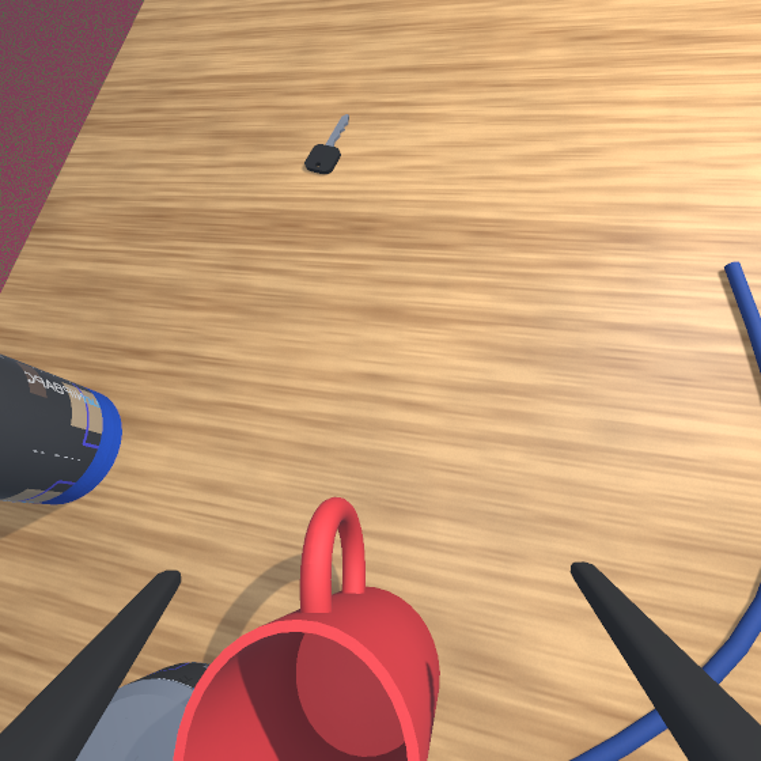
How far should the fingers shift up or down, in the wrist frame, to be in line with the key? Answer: 15.6 cm up
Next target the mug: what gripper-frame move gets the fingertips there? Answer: 2.5 cm left, 9.7 cm down and 5.9 cm forward
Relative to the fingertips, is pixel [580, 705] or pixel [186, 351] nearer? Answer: pixel [580, 705]
